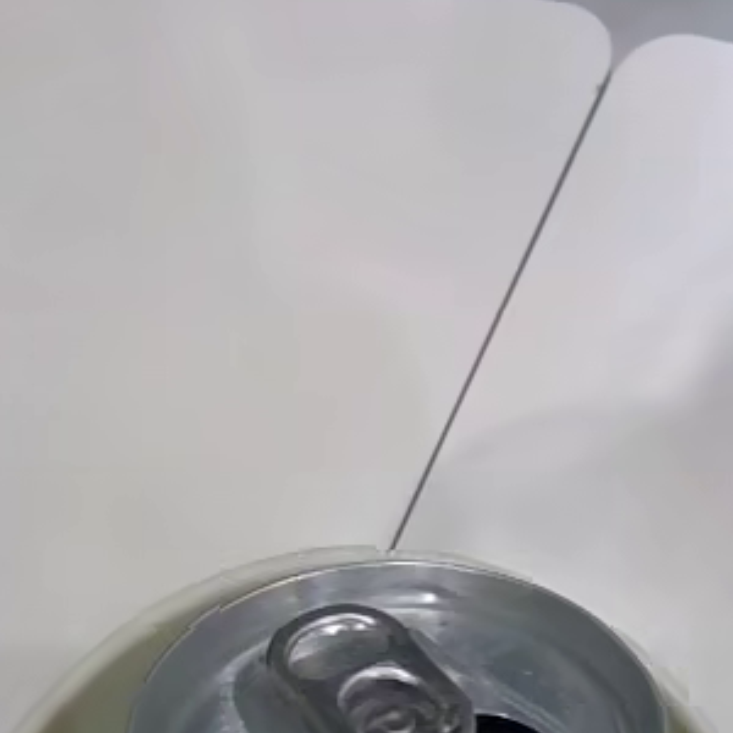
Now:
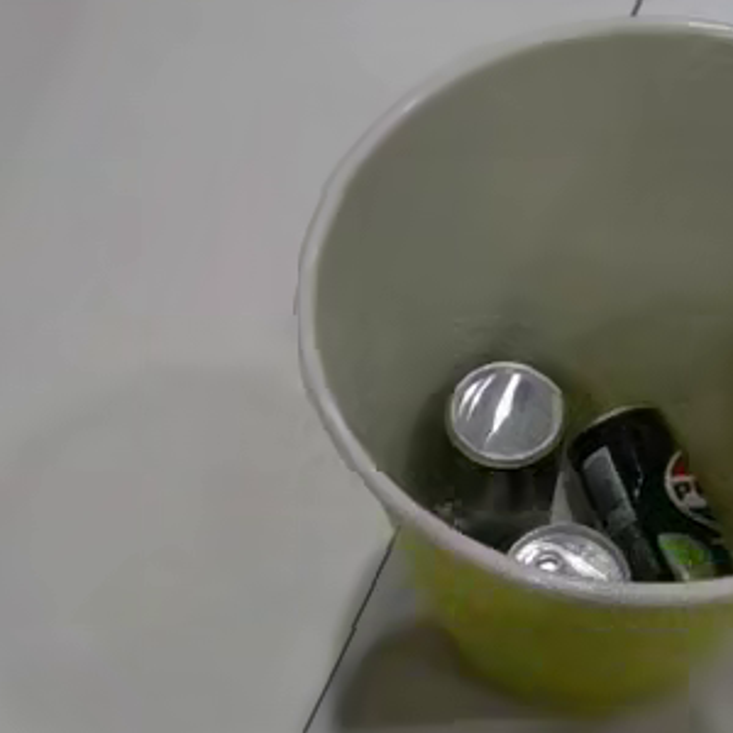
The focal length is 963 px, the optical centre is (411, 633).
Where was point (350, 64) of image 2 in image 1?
[223, 262]
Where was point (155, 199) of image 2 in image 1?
[2, 432]
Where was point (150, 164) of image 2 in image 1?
[0, 387]
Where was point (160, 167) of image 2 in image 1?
[10, 391]
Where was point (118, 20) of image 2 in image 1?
out of view
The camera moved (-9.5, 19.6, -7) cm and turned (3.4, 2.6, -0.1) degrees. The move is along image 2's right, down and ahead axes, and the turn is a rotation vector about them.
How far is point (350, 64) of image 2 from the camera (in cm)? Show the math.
Match in image 1: (223, 262)
Lens distortion: small
With the camera's turn undone = (223, 262) rotated by (-3.4, -2.6, 0.1) degrees = (182, 323)
Shift in y = 323 - 64 = 259 px
Pixels from centre = 323 - 633 = -310 px
Depth = (focal length × move down - pixels from centre × move ahead) / shift = (963 × 19.6 - (-310) × (-7)) / 259 = (18874.8 - 2170) / 259 = 16704.8 / 259 = 64.5 cm
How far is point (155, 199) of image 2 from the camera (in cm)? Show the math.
Match in image 1: (2, 432)
Lens distortion: small
With the camera's turn undone = (2, 432) rotated by (-3.4, -2.6, 0.1) degrees = (-46, 487)
Shift in y = 487 - 199 = 288 px
Pixels from centre = 487 - 633 = -146 px
Depth = (focal length × move down - pixels from centre × move ahead) / shift = (963 × 19.6 - (-146) × (-7)) / 288 = (18874.8 - 1022) / 288 = 17852.8 / 288 = 62.0 cm
